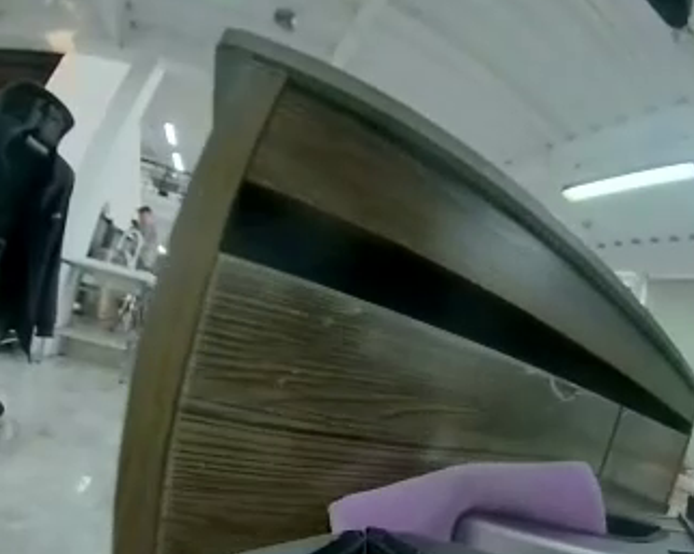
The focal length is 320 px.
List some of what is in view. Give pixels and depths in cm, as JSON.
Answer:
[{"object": "cloth", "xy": [483, 503], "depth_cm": 10.2}]

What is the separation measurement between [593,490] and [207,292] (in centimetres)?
17.5

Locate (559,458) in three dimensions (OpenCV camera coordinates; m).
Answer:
(0.166, 0.130, 0.196)

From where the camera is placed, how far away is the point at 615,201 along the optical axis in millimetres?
2864

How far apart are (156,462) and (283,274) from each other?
8.7 cm

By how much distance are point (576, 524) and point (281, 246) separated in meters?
0.171

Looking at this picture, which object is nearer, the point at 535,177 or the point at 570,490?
the point at 570,490

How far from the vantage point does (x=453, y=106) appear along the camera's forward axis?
2716 millimetres

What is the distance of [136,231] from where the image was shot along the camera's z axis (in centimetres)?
250.0

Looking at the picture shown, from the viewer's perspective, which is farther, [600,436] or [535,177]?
[535,177]

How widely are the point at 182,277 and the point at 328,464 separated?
97 mm

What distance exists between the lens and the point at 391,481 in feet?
0.446

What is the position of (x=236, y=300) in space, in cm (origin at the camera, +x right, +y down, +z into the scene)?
(-4.1, 0.8, 11.9)

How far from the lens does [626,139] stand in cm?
210.2

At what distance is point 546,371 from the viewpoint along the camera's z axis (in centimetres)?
20.1

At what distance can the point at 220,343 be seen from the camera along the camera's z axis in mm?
115

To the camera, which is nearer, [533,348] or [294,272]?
[294,272]

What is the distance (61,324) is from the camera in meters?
2.039
